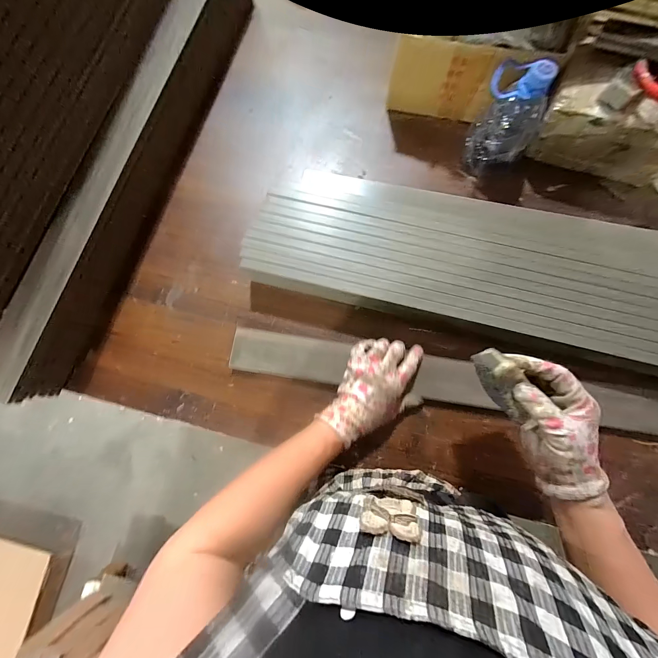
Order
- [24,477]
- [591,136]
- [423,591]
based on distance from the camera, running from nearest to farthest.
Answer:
1. [423,591]
2. [591,136]
3. [24,477]

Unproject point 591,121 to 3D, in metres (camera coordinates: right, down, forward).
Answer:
(0.378, -0.298, 0.420)

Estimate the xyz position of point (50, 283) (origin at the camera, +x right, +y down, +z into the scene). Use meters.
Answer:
(-0.377, -0.062, 0.395)

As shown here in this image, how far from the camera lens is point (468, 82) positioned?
46.0 cm

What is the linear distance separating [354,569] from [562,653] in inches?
4.50

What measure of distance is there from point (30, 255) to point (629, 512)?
90.2cm

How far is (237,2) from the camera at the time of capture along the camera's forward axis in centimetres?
55.5

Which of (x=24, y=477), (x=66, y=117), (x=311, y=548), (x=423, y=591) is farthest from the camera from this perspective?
(x=24, y=477)

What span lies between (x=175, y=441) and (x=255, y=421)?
992 millimetres

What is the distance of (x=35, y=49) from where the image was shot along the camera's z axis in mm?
346

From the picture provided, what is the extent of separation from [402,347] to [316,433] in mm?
166

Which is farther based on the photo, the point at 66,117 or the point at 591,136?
the point at 591,136

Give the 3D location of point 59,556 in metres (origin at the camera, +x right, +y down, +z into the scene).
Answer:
(-1.045, 0.884, 1.133)

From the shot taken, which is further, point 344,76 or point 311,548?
point 344,76

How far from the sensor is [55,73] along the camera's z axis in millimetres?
370

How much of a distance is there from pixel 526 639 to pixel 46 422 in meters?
1.701

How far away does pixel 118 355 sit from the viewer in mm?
466

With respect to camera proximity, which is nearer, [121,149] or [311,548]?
[311,548]

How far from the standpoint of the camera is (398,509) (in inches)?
9.13

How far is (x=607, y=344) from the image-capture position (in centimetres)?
38.5

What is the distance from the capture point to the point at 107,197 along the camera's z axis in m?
0.419

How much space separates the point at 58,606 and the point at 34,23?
168.2 cm

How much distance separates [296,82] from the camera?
0.544 metres
